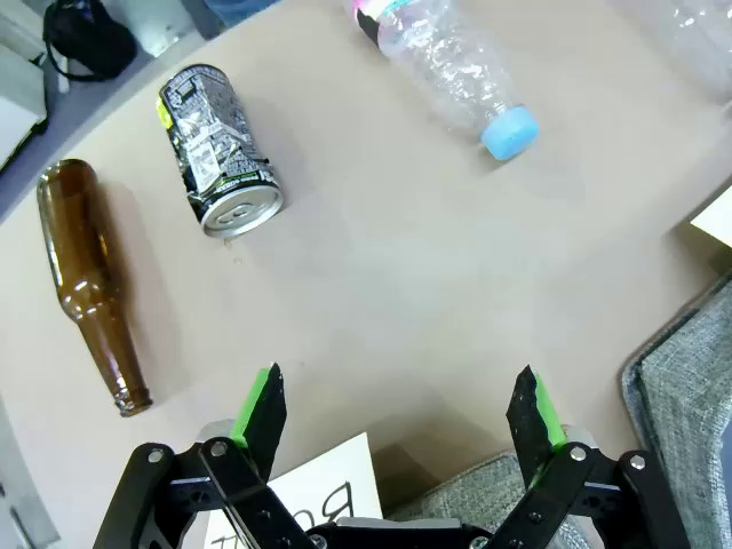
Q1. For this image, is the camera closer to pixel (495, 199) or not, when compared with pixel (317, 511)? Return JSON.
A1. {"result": false}

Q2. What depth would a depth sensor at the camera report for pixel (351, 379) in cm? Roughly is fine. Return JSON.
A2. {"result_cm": 24}

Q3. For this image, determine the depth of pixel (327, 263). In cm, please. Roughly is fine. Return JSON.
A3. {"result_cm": 25}

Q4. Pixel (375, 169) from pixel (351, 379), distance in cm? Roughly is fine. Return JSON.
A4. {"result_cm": 13}

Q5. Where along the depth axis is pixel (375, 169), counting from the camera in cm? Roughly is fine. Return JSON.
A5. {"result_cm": 25}

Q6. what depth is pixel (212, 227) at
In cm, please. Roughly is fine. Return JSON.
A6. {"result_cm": 24}

